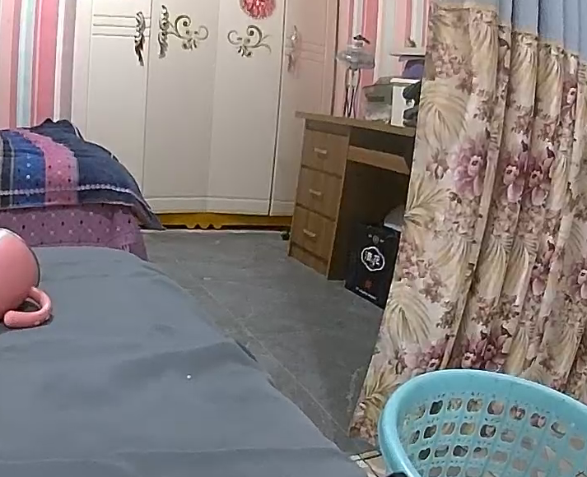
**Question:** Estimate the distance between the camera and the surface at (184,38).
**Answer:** Approximately 2.62m.

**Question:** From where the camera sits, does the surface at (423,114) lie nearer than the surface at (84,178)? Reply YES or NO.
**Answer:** YES.

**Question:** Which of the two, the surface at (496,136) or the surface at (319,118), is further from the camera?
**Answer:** The surface at (319,118).

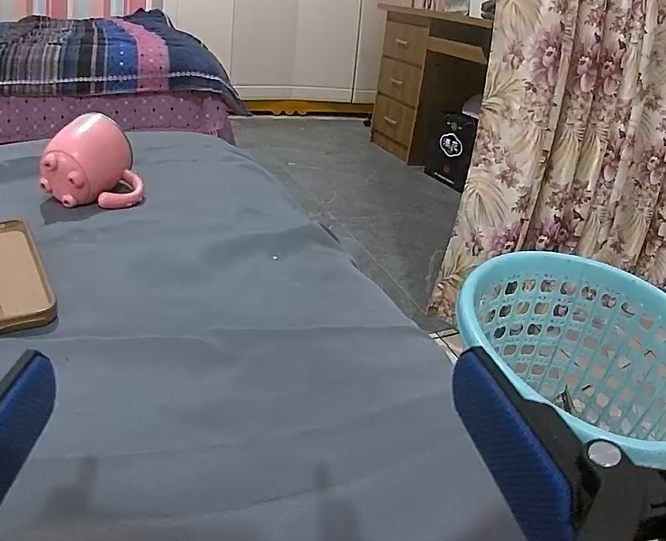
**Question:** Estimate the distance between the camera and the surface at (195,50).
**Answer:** Approximately 1.26m.

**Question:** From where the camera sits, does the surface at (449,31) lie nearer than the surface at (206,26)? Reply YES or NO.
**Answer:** YES.

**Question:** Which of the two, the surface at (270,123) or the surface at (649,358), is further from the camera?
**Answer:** The surface at (270,123).

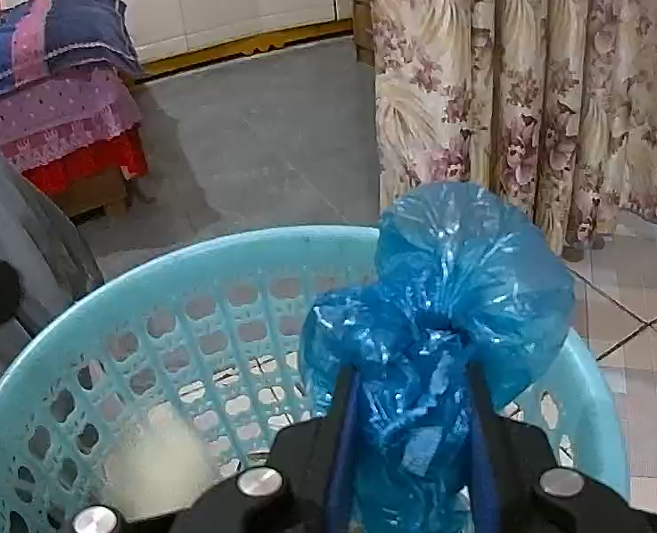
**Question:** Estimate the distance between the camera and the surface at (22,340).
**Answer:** Approximately 0.30m.

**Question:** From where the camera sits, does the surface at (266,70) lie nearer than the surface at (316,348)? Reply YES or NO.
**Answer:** NO.

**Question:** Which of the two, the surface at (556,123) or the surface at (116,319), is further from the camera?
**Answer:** The surface at (556,123).

